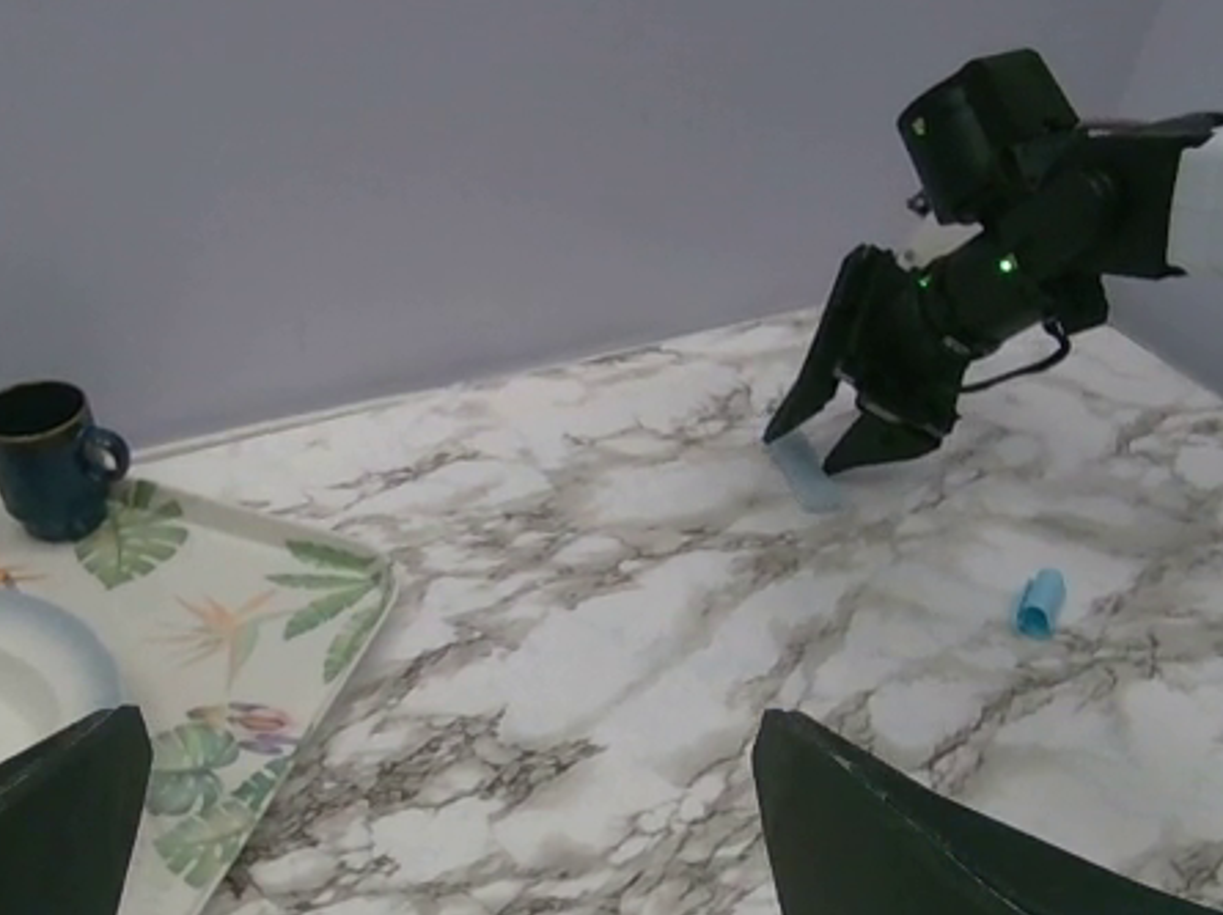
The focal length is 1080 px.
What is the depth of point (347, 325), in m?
0.732
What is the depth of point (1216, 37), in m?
0.770
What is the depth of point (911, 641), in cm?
60.7
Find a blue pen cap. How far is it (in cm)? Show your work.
Location: (1042, 597)
Edge pixels: (1031, 635), (1051, 569)
Apparent size = sqrt((1051 - 1031)^2 + (635 - 569)^2) = 69 px
Physical size: about 3.9 cm
Depth = focal length * physical size / apparent size = 1080 * 3.9 / 69 = 61.0 cm
